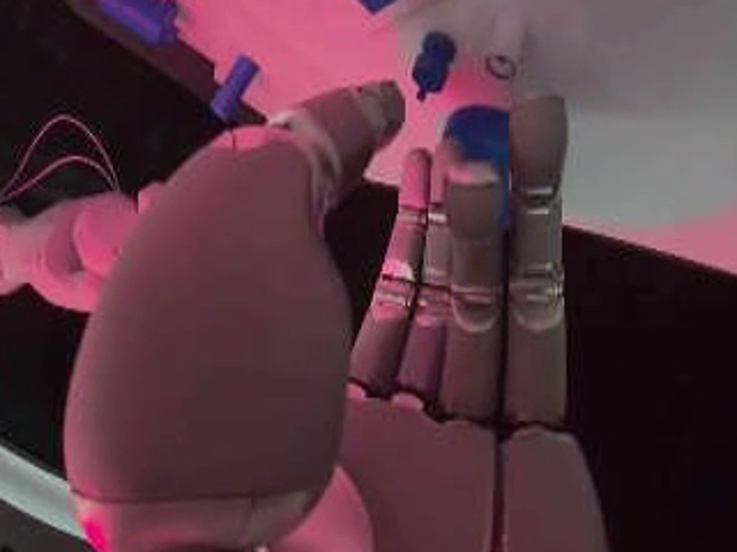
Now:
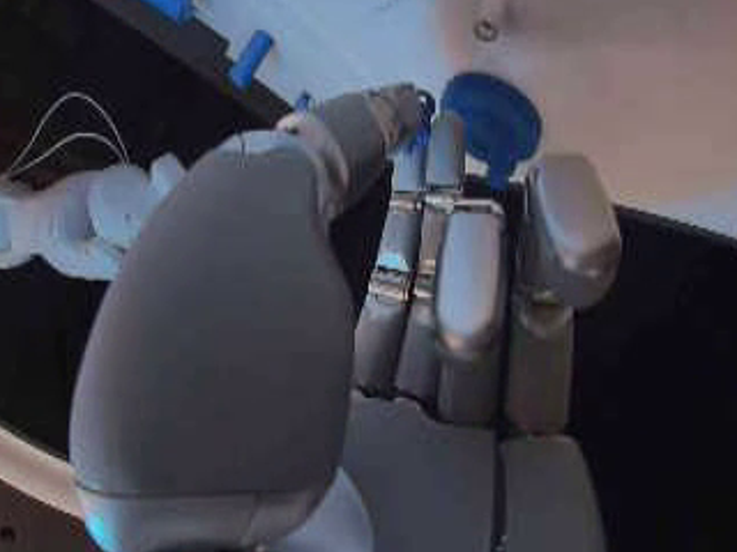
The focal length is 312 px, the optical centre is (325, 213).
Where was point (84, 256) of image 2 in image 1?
[70, 287]
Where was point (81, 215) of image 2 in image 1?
[69, 245]
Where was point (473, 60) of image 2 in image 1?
[485, 96]
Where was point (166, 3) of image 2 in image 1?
[145, 26]
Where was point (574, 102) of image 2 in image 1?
[599, 145]
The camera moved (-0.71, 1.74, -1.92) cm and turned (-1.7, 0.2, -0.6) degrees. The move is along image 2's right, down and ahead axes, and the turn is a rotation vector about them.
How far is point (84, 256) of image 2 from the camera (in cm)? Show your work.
Same point in image 1: (70, 287)
Lens distortion: too large to triangulate
Depth ≈ 30.9 cm
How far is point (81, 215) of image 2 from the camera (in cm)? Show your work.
Same point in image 1: (69, 245)
Lens distortion: too large to triangulate
Depth ≈ 31.1 cm
